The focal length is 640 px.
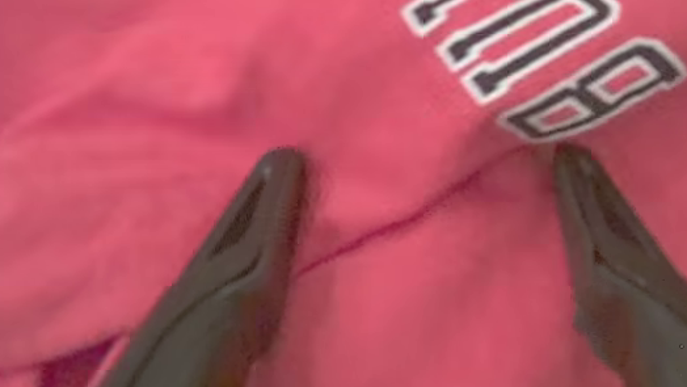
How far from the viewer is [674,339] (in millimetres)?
71

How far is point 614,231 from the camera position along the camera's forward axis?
85 mm

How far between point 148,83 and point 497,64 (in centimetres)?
6.0

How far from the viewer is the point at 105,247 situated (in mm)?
105

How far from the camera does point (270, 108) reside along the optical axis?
11.1 cm

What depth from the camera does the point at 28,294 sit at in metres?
0.107

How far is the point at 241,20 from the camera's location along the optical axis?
4.38 inches

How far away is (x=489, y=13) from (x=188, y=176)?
0.187 ft

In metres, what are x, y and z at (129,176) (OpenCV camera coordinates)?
(-0.035, -0.003, 0.111)

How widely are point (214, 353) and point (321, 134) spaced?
0.044 m

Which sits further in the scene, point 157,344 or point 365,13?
point 365,13

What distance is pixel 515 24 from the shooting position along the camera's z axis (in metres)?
0.089

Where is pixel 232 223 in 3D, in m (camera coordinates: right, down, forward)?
(-0.015, 0.004, 0.092)

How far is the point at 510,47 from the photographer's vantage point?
0.089 meters

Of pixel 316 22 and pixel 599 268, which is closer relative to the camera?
pixel 599 268

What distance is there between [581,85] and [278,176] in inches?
1.84

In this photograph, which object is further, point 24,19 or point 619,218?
point 24,19

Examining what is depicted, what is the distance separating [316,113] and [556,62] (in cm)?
4.0

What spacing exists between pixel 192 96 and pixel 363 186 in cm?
3.3

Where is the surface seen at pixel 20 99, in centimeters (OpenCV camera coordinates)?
(-5.6, -1.7, 11.7)

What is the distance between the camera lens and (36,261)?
106 millimetres
